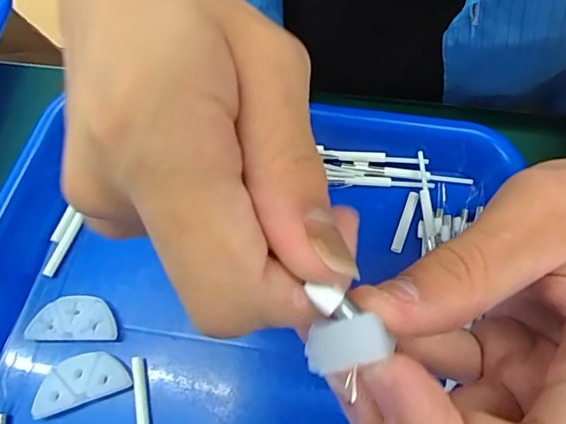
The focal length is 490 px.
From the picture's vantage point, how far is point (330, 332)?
106 millimetres

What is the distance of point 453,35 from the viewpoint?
207 millimetres

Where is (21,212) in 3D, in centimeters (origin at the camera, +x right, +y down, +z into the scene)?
(-12.3, -0.1, 24.7)

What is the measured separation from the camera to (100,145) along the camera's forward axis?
109 millimetres

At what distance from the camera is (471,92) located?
0.255 meters

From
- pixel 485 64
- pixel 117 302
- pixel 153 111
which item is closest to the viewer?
pixel 153 111

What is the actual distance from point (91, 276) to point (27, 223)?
0.039 m

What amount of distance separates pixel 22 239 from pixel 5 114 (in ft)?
0.310

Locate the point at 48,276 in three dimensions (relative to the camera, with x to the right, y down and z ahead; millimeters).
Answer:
(-112, 30, 252)

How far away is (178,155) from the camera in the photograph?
105 mm

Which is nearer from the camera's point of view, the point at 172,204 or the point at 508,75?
the point at 172,204

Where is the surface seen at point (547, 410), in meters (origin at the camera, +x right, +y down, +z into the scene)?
(0.056, 0.042, 0.102)

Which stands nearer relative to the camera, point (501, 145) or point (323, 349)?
point (323, 349)

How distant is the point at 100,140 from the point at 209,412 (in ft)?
0.502

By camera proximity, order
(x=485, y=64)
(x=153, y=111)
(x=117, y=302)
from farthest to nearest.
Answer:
(x=117, y=302) → (x=485, y=64) → (x=153, y=111)

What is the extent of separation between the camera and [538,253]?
0.122 meters

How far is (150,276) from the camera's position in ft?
0.811

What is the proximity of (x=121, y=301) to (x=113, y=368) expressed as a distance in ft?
0.101

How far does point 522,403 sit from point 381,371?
0.194 ft

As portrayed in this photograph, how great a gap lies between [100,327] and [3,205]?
0.243 ft

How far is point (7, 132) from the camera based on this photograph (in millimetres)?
299

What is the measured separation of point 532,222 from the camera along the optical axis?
0.402ft

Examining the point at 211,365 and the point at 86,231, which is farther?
the point at 86,231
